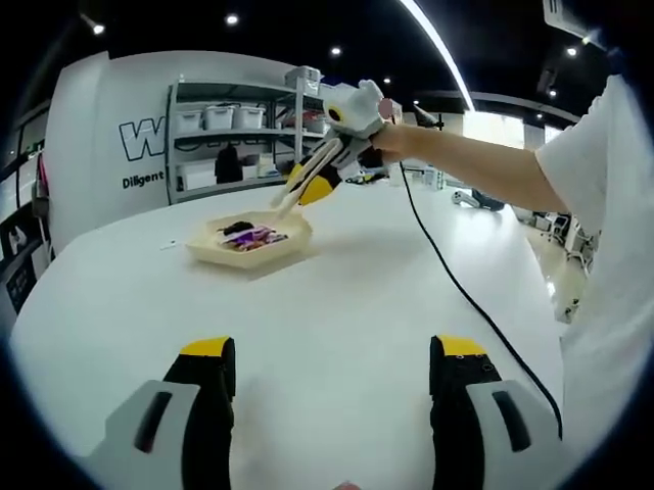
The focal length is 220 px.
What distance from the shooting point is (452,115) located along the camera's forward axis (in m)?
4.14

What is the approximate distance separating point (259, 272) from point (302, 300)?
0.09 m

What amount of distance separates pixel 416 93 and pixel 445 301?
18.838 ft

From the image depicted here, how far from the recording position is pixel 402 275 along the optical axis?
26.7 cm

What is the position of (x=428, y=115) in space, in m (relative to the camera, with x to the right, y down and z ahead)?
(0.988, -1.331, 1.761)

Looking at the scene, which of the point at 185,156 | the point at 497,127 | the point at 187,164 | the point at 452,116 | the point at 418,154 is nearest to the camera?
the point at 418,154

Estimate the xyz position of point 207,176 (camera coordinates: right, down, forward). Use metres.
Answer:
(-1.238, -0.697, 1.825)

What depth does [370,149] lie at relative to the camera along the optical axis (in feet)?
0.94

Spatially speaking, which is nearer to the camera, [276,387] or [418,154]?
[276,387]

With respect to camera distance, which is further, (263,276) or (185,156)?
(185,156)

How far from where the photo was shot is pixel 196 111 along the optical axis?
4.956ft

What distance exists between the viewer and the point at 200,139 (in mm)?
1771

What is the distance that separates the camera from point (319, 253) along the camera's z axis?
32.7 cm

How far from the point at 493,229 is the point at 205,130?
2349mm

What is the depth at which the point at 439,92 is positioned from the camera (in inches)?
145.40

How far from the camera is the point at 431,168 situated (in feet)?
3.76

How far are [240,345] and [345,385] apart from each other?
0.297 ft

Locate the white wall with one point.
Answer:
(112, 112)
